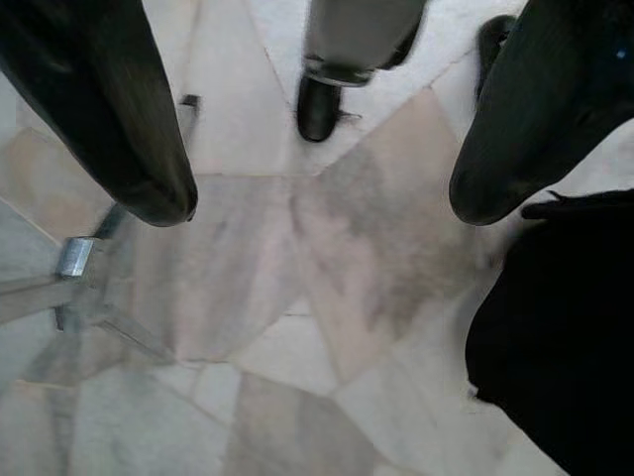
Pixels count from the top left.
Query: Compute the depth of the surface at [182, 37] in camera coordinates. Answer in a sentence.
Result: The image puts the surface at [182, 37] at a depth of 58.8 centimeters.
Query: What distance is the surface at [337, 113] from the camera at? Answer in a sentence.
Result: Seen from the camera, the surface at [337, 113] lies at a depth of 59.8 centimeters.
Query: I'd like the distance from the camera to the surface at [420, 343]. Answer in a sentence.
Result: The distance between the lens and the surface at [420, 343] is 66.8 centimeters.
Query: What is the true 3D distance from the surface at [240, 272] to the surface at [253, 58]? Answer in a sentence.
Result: A straight line from the surface at [240, 272] to the surface at [253, 58] would be 33.0 centimeters long.
